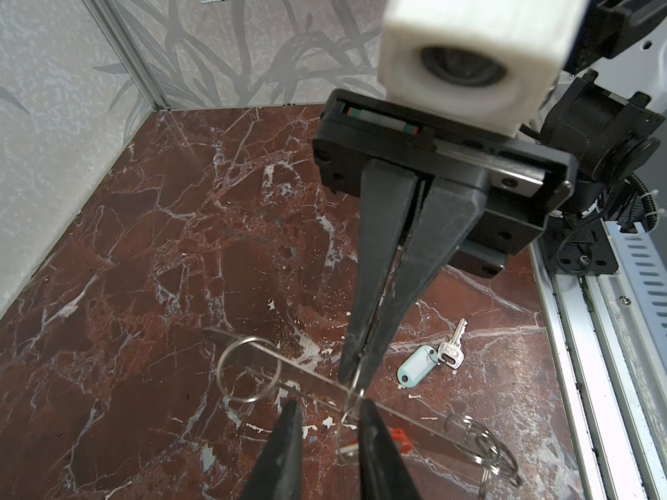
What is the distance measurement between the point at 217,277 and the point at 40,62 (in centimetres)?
47.1

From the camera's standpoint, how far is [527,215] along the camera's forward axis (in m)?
0.129

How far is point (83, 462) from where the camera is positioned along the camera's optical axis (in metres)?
0.335

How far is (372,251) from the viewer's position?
4.64 inches

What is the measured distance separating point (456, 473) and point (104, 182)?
26.74 inches

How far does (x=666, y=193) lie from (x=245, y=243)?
1.826 feet

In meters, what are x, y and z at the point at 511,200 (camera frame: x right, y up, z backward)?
(0.074, 0.020, -0.131)

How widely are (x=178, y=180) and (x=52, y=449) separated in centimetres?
38.1

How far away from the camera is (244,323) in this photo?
15.41 inches

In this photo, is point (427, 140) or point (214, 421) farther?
point (214, 421)

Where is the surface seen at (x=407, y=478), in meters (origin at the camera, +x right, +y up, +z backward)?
(0.015, -0.043, -0.066)

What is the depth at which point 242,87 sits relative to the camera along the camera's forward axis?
27.66 inches

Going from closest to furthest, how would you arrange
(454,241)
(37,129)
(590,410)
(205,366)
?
(454,241)
(590,410)
(205,366)
(37,129)

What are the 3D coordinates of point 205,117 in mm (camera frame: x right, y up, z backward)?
(-269, 262, -652)

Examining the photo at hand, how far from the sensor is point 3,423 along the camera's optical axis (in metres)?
0.369

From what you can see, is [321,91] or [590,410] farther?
[321,91]

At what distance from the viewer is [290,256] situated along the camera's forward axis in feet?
1.428

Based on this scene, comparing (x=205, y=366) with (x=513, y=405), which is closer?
(x=513, y=405)

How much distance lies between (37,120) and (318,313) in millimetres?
562

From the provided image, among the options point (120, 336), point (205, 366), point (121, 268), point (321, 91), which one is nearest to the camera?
point (205, 366)

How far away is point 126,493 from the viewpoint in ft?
1.034

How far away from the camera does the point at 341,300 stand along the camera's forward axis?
1.280ft

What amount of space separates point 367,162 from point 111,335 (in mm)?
435
